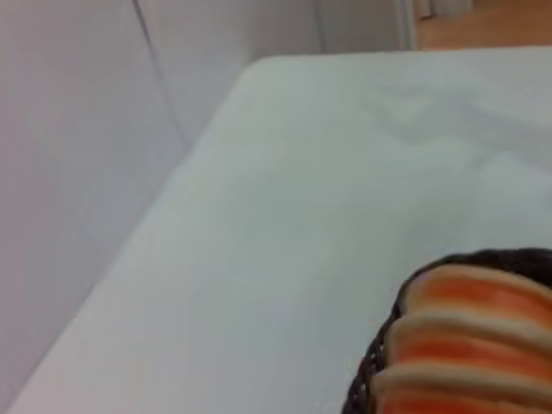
Q1. Which has the lower depth value, the point at <85, 259> or the point at <198, 48>?
A1. the point at <85, 259>

Q2. whats closer to the camera the point at <259, 406> or the point at <127, 123>
A2. the point at <259, 406>

Q3. Which is closer to where the photo was taken from, the point at <484, 151> or the point at <435, 38>?
A3. the point at <484, 151>

